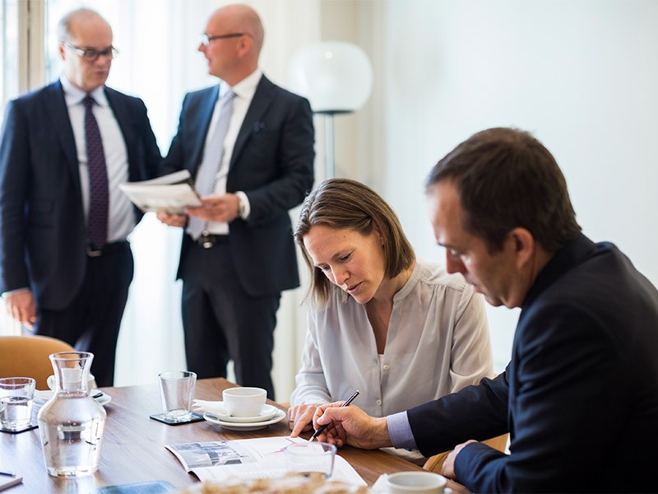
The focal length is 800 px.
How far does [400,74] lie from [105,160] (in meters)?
1.93

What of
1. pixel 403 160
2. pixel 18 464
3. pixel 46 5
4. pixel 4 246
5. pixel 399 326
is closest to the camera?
pixel 18 464

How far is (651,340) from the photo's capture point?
3.77 feet

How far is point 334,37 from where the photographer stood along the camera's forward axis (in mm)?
4758

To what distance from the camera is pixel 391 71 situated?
459 cm

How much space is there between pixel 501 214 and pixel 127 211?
2.37 m

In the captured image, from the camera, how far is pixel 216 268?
3.23 m

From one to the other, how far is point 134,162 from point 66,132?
0.30 m

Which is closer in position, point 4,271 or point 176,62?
point 4,271

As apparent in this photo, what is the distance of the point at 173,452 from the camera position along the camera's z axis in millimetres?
1558

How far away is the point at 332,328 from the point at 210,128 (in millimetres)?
1531

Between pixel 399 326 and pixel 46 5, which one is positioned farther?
pixel 46 5

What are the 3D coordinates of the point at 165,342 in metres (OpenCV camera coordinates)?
(-0.84, 0.49, 4.15)

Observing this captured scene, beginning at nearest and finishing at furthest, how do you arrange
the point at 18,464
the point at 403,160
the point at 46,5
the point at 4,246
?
the point at 18,464, the point at 4,246, the point at 46,5, the point at 403,160

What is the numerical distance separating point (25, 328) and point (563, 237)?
10.3ft

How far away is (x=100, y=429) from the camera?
145 centimetres

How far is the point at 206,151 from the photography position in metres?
3.33

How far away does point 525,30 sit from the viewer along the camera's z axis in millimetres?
3660

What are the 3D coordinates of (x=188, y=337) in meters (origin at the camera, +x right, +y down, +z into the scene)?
(-0.58, 0.37, 3.32)

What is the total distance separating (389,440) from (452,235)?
0.59 m

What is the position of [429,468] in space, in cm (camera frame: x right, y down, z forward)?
(22, 48, 175)

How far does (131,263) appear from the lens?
331cm

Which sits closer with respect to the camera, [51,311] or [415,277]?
[415,277]
